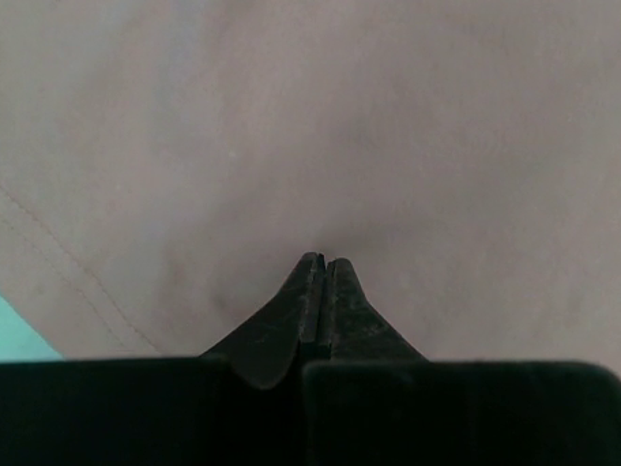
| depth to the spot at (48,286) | 173 millimetres |
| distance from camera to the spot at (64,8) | 155 millimetres |
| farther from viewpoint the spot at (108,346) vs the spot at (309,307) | the spot at (108,346) |
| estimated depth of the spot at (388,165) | 154 millimetres |
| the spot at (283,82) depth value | 152 millimetres |
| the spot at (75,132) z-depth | 162 millimetres |
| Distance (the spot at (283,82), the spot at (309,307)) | 75 millimetres |
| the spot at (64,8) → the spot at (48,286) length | 84 millimetres |
